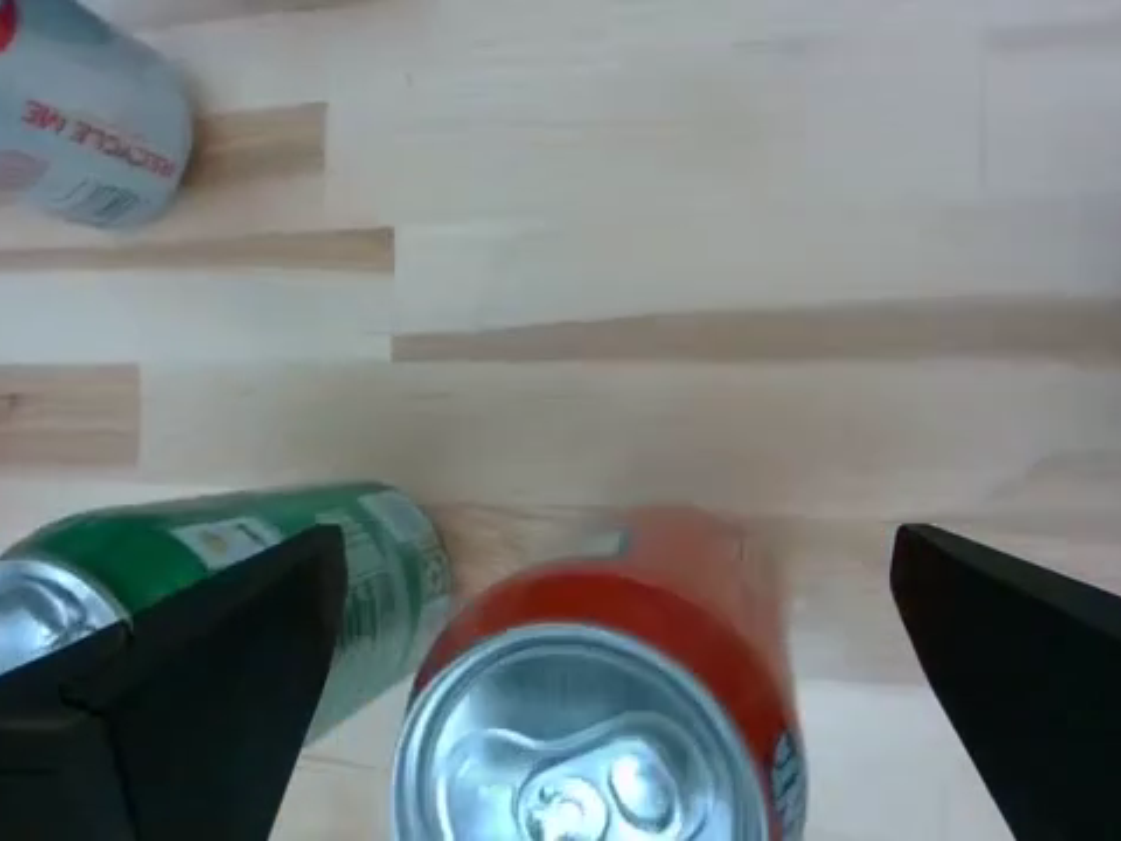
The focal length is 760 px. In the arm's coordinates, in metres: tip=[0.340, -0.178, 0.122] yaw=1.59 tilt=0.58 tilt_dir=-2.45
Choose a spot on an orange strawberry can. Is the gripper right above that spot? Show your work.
Orange strawberry can: pixel (601, 699)
Spot straight below the gripper: (658, 552)
Offset right in the image ≈ -0.001 m
Offset up in the image ≈ -0.018 m
Image right, in the arm's axes = (cos(yaw), sin(yaw)) = (cos(1.59), sin(1.59)) = (-0.019, 1.000)
Image up, in the arm's axes = (-sin(yaw), cos(yaw)) = (-1.000, -0.019)
Move = offset right × image right + offset up × image up = -0.001 × (-0.019, 1.000) + (-0.018) × (-1.000, -0.019) = (0.018, -0.001) m
Target = tip + move = (0.340, -0.178) + (0.018, -0.001) = (0.358, -0.179) m
Distance to move = √(0.018² + (-0.001)²) = 0.018 m
Lined up (within 0.02 m)? 0.018 < 0.02, so yes
